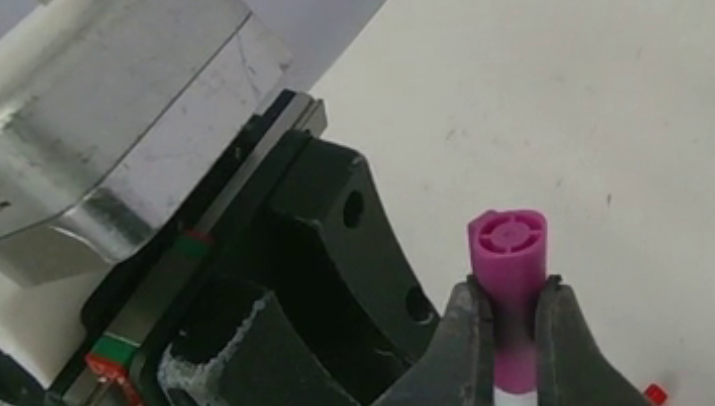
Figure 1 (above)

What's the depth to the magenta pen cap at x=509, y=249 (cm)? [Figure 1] ~13.4 cm
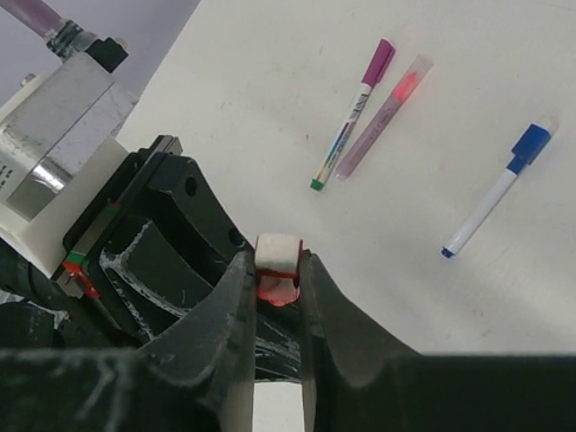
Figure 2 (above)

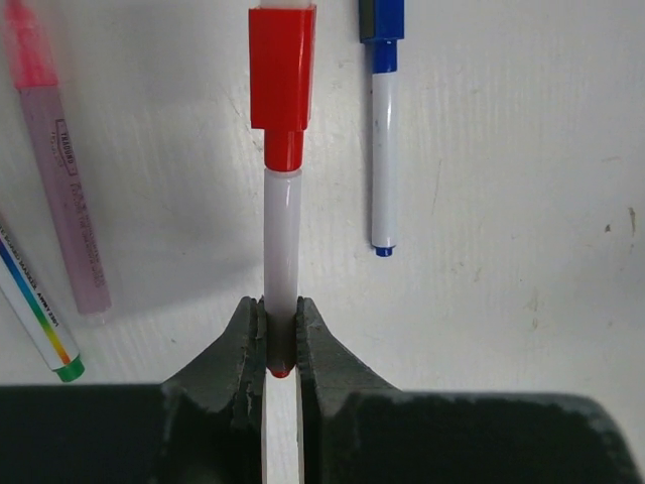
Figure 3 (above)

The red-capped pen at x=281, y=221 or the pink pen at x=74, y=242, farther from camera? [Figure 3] the pink pen
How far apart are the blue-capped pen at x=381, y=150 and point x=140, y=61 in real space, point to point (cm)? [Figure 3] ~9.0 cm
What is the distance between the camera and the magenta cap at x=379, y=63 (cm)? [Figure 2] ~42.7 cm
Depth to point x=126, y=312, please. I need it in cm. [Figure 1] ~16.2 cm
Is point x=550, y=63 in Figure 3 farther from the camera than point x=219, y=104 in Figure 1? yes
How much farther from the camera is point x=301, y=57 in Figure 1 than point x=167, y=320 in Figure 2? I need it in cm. 56.1 cm
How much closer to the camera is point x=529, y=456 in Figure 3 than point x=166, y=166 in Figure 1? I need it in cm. 8.5 cm
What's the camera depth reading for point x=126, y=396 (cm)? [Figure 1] ~16.3 cm
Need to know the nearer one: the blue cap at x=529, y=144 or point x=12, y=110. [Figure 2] point x=12, y=110
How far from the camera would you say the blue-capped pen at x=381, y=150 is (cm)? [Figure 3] ~16.9 cm
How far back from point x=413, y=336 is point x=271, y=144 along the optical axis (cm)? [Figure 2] ~13.5 cm
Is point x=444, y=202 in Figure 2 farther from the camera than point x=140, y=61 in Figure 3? yes
